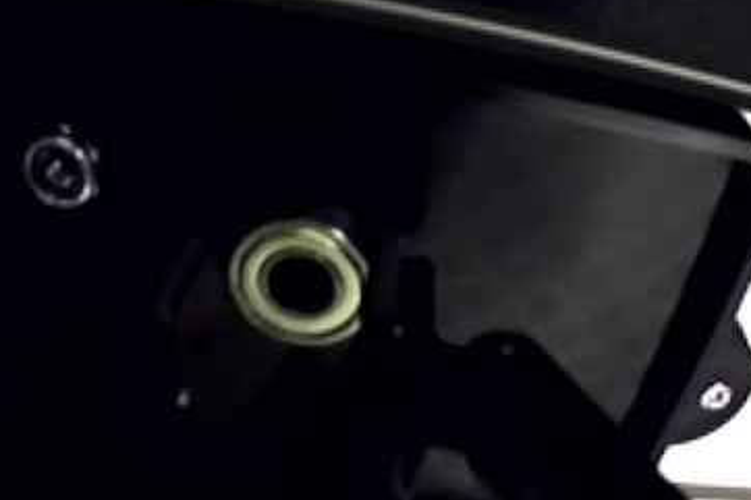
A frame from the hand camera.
1. If this photo were placed immediately to the right of another photo, would the small screw seen at (716,397) be closer to the join than to this photo's outer edge? Return JSON.
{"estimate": "no"}
2. Imagine a barrier running down the right edge of the frame. Which would be nearer to it sideways, the small screw seen at (716,397) or the metal bearing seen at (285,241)? Return JSON.
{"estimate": "the small screw"}
